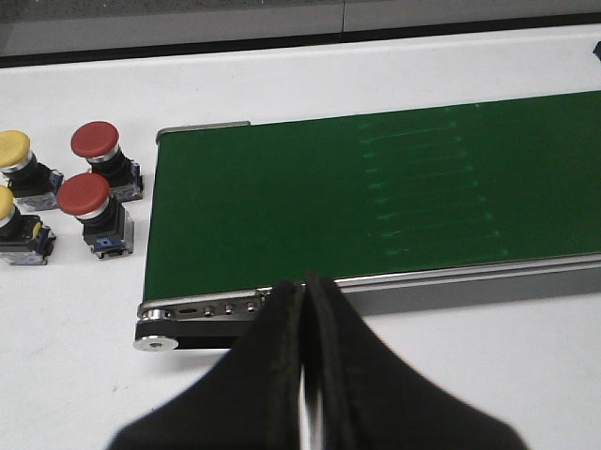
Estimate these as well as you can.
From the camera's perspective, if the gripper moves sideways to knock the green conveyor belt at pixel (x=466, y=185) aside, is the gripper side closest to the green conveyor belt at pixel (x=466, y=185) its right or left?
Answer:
right
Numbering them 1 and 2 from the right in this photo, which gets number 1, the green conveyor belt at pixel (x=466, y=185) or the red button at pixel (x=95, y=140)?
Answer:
the green conveyor belt
